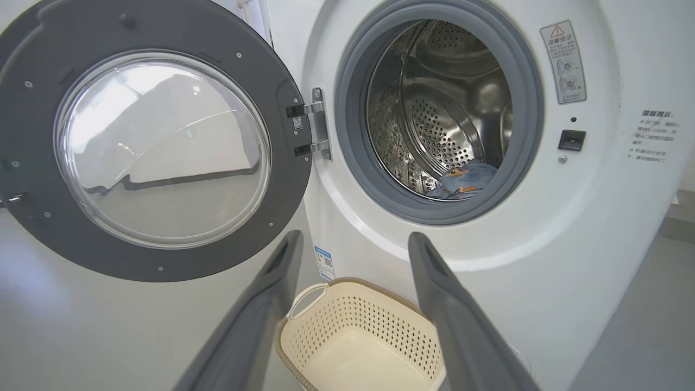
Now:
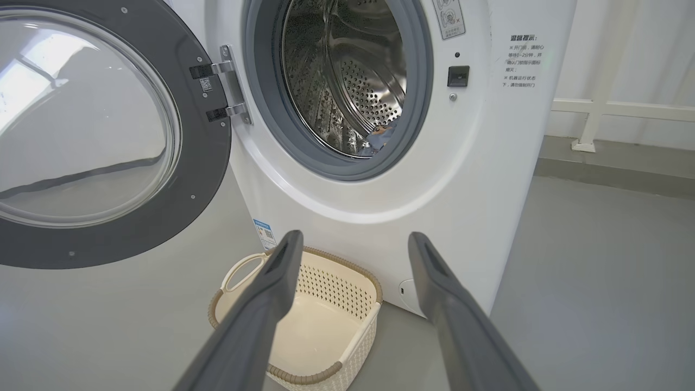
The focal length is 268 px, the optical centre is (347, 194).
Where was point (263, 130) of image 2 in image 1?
[341, 166]
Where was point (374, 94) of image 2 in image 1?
[444, 132]
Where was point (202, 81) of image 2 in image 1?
[295, 120]
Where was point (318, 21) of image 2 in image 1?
[397, 63]
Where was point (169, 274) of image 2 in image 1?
[228, 290]
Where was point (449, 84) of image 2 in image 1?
[561, 147]
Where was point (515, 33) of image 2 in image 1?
[648, 108]
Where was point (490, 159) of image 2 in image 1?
[602, 226]
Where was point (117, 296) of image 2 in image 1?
[180, 306]
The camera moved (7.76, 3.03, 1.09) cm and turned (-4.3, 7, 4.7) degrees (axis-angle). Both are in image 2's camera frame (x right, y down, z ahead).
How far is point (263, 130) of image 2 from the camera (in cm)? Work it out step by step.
Match in image 1: (341, 166)
Lens distortion: small
Corrected for the turn = (341, 166) rotated by (4.3, -7, -4.7) degrees = (305, 147)
Parallax in x = 305 - 263 = 42 px
Pixels from centre = 305 - 347 = -42 px
Depth = (focal length * move right - pixels from centre * move ahead) / parallax = (268 * 7.76 - (-42) * 1.09) / 42 = (2079.68 - (-45.78)) / 42 = 2125.46 / 42 = 50.6 cm
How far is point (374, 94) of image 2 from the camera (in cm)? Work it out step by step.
Match in image 1: (444, 132)
Lens distortion: small
Corrected for the turn = (444, 132) rotated by (4.3, -7, -4.7) degrees = (404, 107)
Parallax in x = 404 - 374 = 30 px
Pixels from centre = 404 - 347 = 57 px
Depth = (focal length * move right - pixels from centre * move ahead) / parallax = (268 * 7.76 - 57 * 1.09) / 30 = (2079.68 - 62.13) / 30 = 2017.55 / 30 = 67.3 cm
